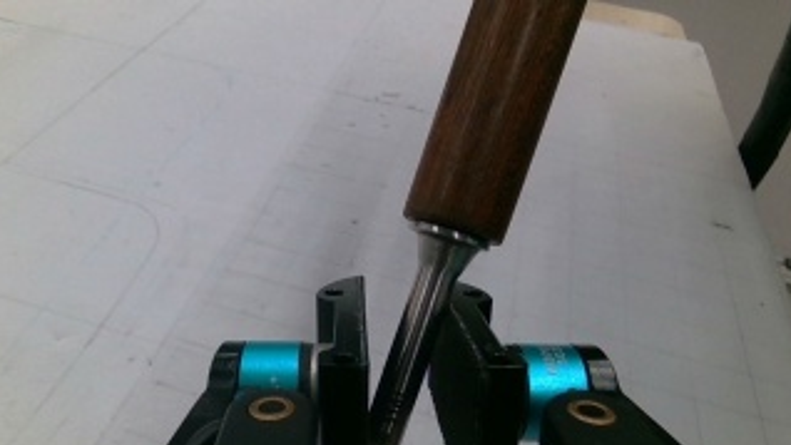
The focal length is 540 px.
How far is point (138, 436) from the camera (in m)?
0.178
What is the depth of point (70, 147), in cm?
27.6
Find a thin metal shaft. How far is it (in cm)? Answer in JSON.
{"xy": [448, 247], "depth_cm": 8.6}
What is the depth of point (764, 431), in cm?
19.8
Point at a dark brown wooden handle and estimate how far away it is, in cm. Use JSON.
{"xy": [518, 31], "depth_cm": 7.9}
